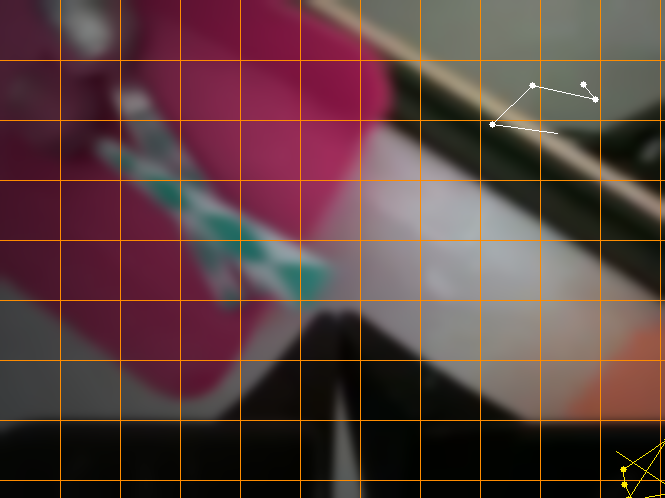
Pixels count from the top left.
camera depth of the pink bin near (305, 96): 0.197 metres
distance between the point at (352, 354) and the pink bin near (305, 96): 0.141 metres
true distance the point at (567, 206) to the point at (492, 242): 0.031 metres
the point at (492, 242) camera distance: 0.196 metres
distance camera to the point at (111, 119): 0.204 metres
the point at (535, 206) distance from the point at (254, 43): 0.133 metres
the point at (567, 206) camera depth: 0.180 metres
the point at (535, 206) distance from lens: 0.185 metres
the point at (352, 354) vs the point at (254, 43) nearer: The point at (352, 354)
